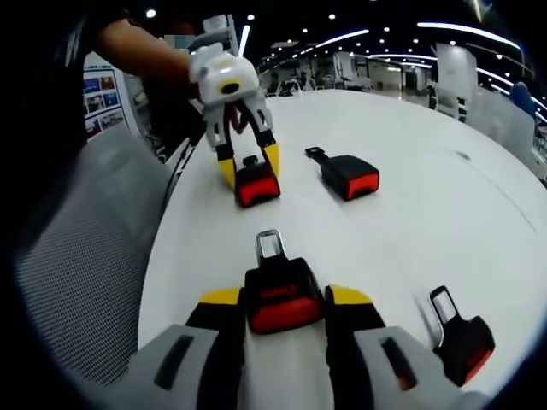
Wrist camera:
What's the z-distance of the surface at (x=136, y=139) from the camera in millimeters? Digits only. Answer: 261
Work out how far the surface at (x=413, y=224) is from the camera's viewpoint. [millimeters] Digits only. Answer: 147
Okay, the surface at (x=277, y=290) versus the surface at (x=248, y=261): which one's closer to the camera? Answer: surface at (x=277, y=290)
